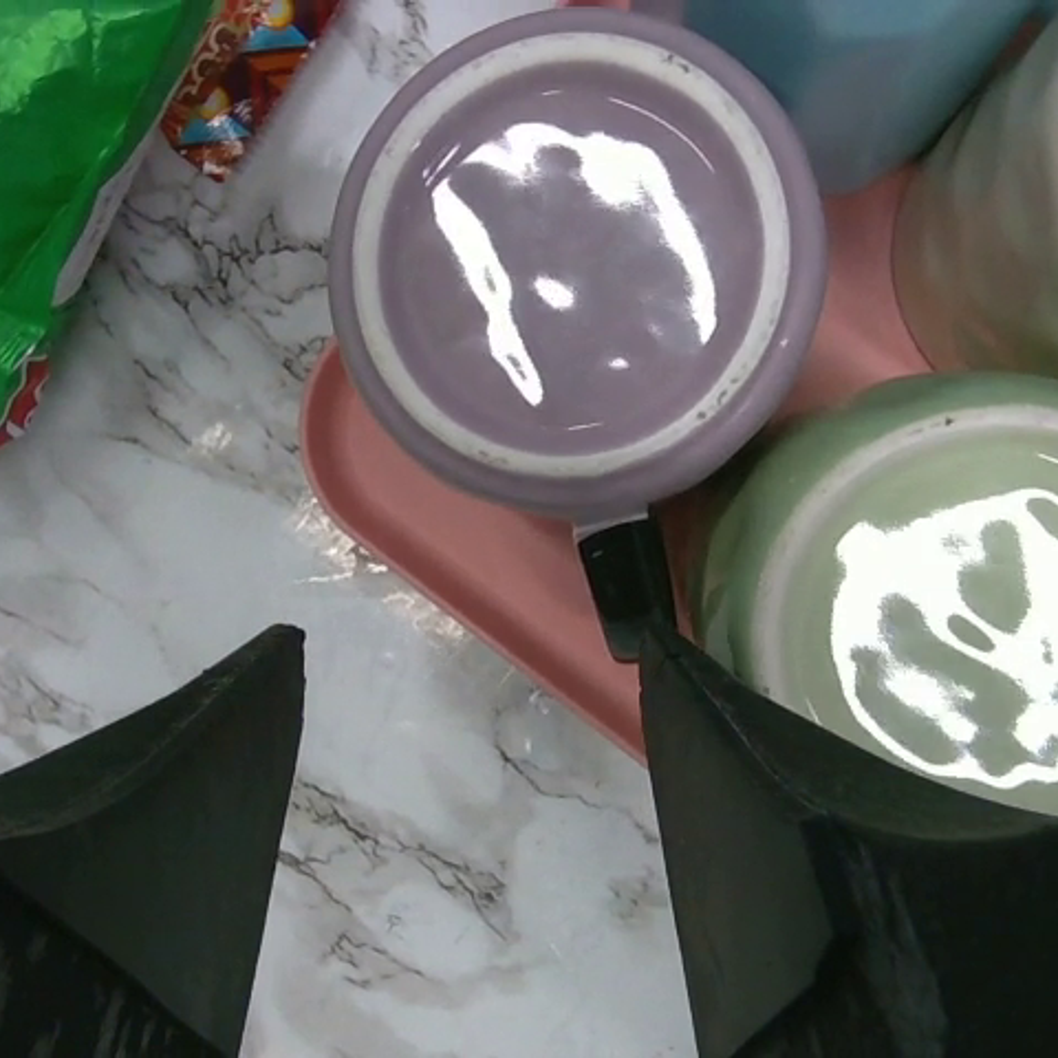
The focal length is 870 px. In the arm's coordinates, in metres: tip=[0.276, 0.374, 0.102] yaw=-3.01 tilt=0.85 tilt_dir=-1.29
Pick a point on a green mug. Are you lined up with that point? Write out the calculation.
Green mug: pixel (951, 571)
Spot straight below the gripper: (536, 596)
Error right in the image ≈ 0.075 m
Error up in the image ≈ 0.013 m
Image right, in the arm's axes = (cos(yaw), sin(yaw)) = (cos(-3.01), sin(-3.01)) = (-0.991, -0.131)
Image up, in the arm's axes = (-sin(yaw), cos(yaw)) = (0.131, -0.991)
Move = error right × image right + error up × image up = 0.075 × (-0.991, -0.131) + 0.013 × (0.131, -0.991) = (-0.073, -0.023) m
Target = tip + move = (0.276, 0.374) + (-0.073, -0.023) = (0.203, 0.351) m
Length of the move = √((-0.073)² + (-0.023)²) = 0.077 m
Lined up (within 0.02 m)? 0.077 ≥ 0.02, so no
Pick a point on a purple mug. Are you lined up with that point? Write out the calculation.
Purple mug: pixel (578, 232)
Spot straight below the gripper: (536, 596)
Error right in the image ≈ 0.020 m
Error up in the image ≈ 0.068 m
Image right, in the arm's axes = (cos(yaw), sin(yaw)) = (cos(-3.01), sin(-3.01)) = (-0.991, -0.131)
Image up, in the arm's axes = (-sin(yaw), cos(yaw)) = (0.131, -0.991)
Move = error right × image right + error up × image up = 0.020 × (-0.991, -0.131) + 0.068 × (0.131, -0.991) = (-0.011, -0.070) m
Target = tip + move = (0.276, 0.374) + (-0.011, -0.070) = (0.265, 0.304) m
Length of the move = √((-0.011)² + (-0.070)²) = 0.071 m
Lined up (within 0.02 m)? 0.071 ≥ 0.02, so no
